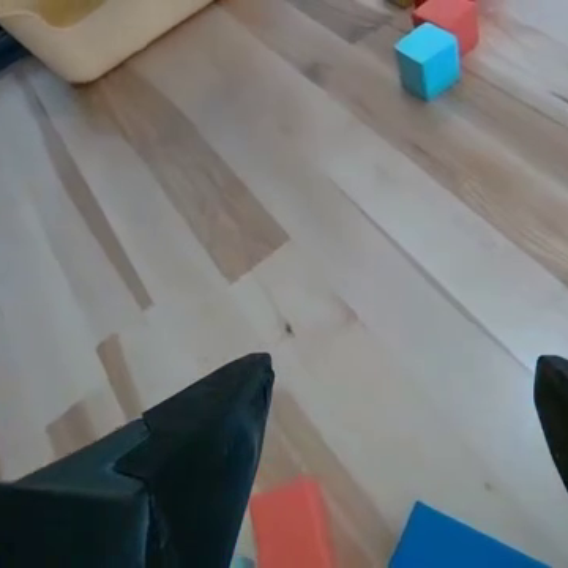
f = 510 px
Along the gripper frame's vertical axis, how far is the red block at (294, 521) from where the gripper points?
11.2 centimetres down
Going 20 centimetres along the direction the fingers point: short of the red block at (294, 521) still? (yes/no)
No
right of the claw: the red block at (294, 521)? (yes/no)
No
